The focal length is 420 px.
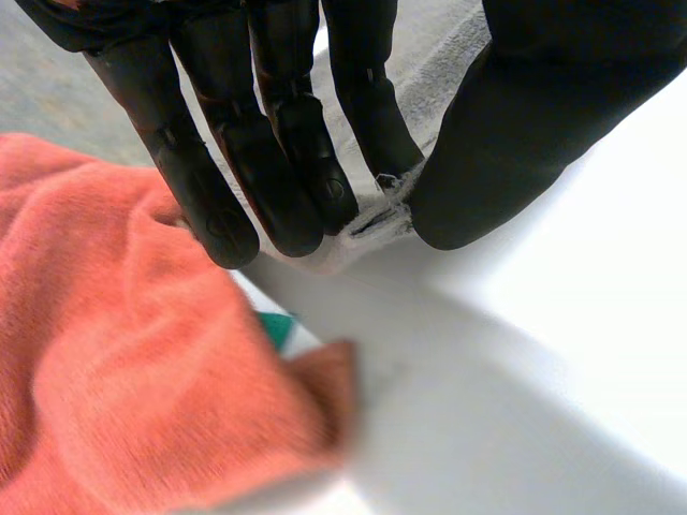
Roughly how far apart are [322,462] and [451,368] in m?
0.062

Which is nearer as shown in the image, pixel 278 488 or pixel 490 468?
pixel 490 468

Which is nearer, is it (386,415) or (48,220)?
(386,415)

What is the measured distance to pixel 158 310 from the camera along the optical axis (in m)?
0.228

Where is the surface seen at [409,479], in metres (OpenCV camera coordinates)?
(0.023, 0.078, 0.149)

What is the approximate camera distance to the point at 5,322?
0.230m

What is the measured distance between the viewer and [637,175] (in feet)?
0.560

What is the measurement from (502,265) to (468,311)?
25 millimetres

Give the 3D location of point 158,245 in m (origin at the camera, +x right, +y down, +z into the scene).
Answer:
(-0.109, -0.009, 0.246)

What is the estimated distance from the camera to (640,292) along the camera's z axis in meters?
0.150

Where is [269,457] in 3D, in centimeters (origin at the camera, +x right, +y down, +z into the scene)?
(-2.9, 7.6, 16.1)

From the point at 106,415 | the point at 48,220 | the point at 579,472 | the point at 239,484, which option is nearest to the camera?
the point at 579,472

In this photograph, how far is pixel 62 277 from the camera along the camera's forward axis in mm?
245

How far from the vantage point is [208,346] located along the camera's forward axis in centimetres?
20.8

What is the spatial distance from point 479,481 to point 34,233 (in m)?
0.260

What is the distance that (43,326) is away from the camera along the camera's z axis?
23.9 cm

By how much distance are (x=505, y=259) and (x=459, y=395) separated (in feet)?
0.201

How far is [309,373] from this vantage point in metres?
0.194

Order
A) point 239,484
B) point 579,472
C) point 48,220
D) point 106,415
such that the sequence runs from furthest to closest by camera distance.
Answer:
point 48,220 → point 106,415 → point 239,484 → point 579,472

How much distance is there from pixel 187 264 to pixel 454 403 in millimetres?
169

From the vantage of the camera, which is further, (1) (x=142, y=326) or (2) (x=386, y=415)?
(1) (x=142, y=326)

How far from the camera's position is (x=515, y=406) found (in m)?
0.147
